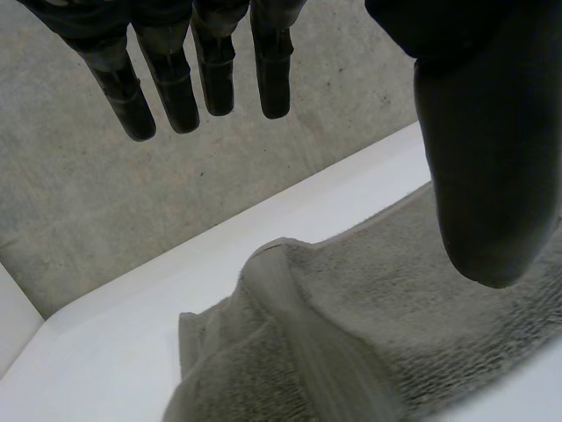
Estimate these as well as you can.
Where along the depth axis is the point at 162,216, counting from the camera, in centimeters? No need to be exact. Approximately 64 cm
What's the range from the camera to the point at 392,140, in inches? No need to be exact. Approximately 28 in
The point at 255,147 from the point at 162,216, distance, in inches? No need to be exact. Approximately 9 in
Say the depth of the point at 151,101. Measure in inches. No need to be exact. Approximately 24 in
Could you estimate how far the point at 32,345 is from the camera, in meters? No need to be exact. Approximately 0.49 m
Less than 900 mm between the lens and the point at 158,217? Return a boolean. True
